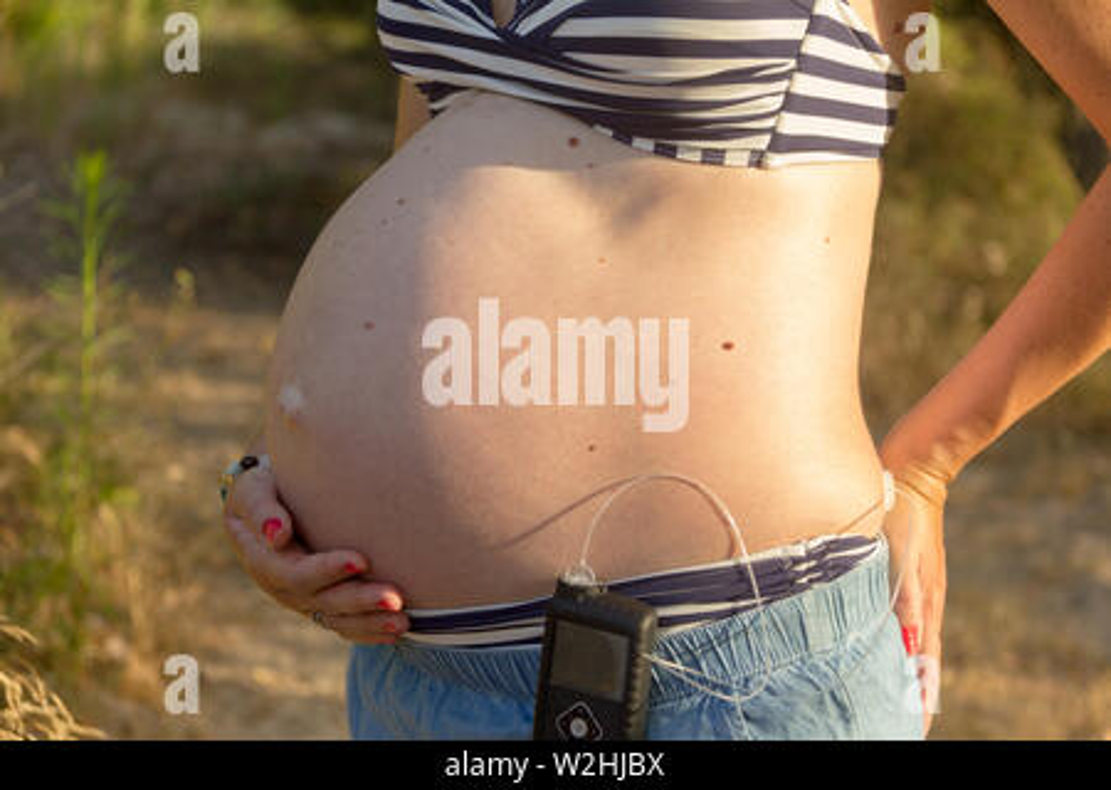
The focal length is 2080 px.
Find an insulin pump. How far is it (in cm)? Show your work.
Position in the image: (593, 665)
Edges: (586, 739), (603, 586)
Apparent size = √((603 - 586)² + (739 - 586)²) = 154 px
Real size ≈ 8.3 cm
Distance = focal length · real size / apparent size = 2080 · 8.3 / 154 = 112.1 cm
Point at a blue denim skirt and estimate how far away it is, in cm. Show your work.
Position in the image: (714, 702)
Edges: (349, 702), (912, 662)
Apparent size = √((912 - 349)² + (702 - 662)²) = 564 px
Real size ≈ 31.2 cm
Distance = focal length · real size / apparent size = 2080 · 31.2 / 564 = 115.1 cm
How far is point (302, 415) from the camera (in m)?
1.242
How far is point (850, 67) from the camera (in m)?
1.179
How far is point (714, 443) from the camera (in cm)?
115.2
